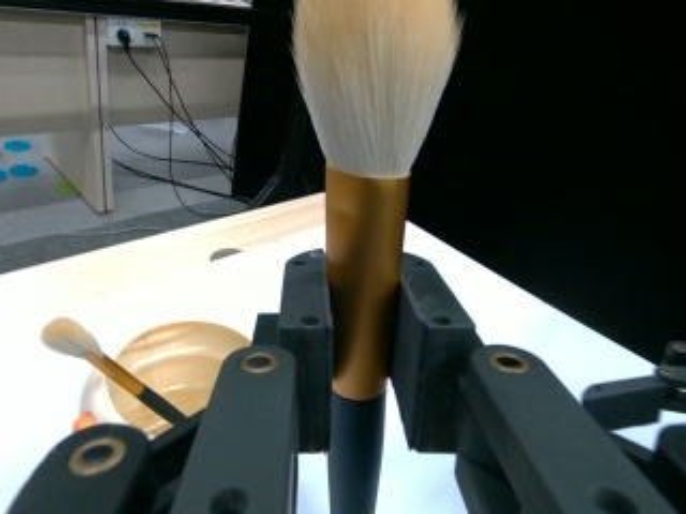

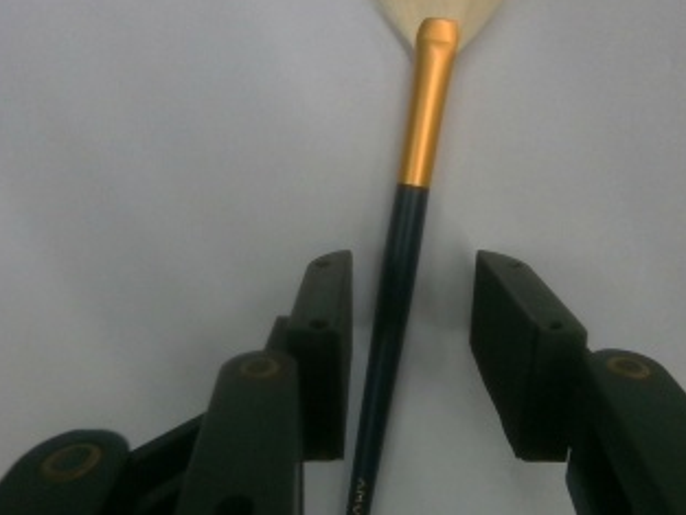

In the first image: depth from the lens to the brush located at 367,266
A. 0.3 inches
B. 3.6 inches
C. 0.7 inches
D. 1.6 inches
B.

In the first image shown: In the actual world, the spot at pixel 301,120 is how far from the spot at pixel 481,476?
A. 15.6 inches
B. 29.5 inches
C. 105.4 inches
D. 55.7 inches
D.

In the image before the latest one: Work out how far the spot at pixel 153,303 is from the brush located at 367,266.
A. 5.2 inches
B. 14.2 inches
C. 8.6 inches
B.

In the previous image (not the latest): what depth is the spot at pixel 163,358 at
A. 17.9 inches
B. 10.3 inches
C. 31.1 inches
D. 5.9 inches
B.

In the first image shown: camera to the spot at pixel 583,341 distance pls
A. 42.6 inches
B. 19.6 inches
B.

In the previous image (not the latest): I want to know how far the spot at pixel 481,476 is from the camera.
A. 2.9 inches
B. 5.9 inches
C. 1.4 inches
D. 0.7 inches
A.

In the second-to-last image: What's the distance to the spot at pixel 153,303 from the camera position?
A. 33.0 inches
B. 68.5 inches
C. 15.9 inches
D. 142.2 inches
C.

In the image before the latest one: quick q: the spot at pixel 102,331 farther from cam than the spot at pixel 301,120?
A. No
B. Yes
A.

